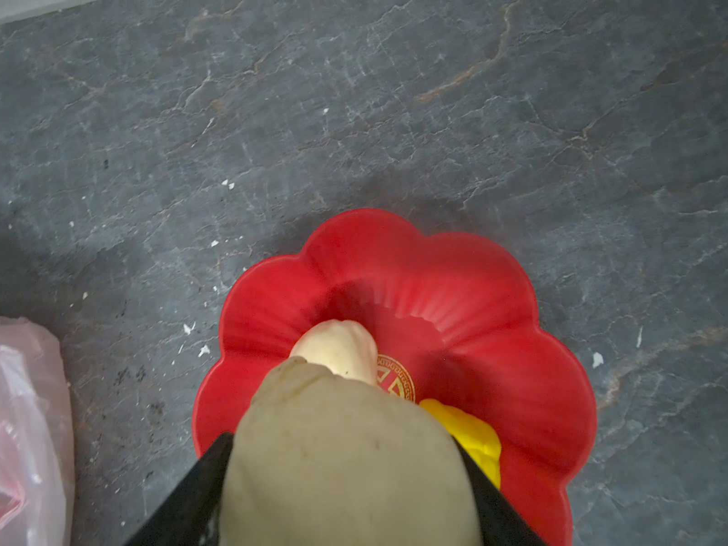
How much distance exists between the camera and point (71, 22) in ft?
0.994

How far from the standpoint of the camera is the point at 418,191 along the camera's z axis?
26.5 centimetres

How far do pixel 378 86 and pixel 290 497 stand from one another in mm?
293

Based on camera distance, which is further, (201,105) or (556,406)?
(201,105)

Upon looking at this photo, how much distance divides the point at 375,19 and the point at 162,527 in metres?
0.352

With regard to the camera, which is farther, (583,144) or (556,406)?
(583,144)

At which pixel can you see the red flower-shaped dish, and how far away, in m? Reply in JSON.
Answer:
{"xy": [466, 283], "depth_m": 0.222}

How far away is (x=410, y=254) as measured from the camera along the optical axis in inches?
8.70

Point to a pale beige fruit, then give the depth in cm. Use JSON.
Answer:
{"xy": [348, 472], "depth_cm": 6.8}

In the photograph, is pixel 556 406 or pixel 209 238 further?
pixel 209 238

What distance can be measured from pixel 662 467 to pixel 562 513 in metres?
0.106

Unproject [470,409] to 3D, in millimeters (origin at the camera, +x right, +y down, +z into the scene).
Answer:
(80, 98, 241)

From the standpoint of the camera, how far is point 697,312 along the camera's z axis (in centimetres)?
24.5

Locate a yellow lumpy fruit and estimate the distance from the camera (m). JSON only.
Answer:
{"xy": [475, 435], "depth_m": 0.195}

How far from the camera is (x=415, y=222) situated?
0.861 ft

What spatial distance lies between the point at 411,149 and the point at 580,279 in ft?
0.543

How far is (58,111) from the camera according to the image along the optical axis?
29.4 centimetres

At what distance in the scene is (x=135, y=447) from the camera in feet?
0.844

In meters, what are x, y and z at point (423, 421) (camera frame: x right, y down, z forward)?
(0.015, 0.036, 0.081)

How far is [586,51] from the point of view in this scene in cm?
26.8
